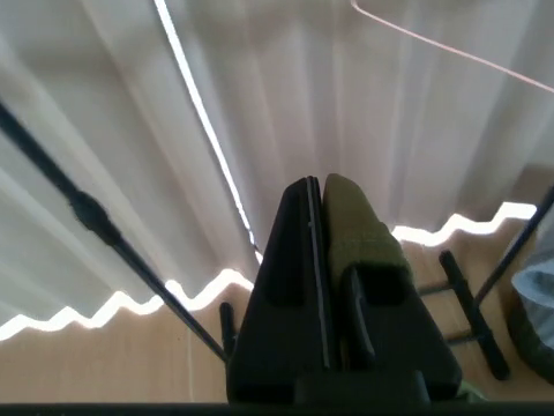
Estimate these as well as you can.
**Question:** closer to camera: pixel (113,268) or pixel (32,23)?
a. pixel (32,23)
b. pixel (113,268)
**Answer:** a.

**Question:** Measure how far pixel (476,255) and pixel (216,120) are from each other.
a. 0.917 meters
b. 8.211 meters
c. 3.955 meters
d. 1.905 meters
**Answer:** a.

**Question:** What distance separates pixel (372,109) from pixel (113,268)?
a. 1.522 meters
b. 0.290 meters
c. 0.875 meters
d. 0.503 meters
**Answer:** c.

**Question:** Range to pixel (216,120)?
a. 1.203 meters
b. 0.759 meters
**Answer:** b.

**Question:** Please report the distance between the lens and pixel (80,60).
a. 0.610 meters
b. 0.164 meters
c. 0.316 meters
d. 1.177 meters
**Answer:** a.

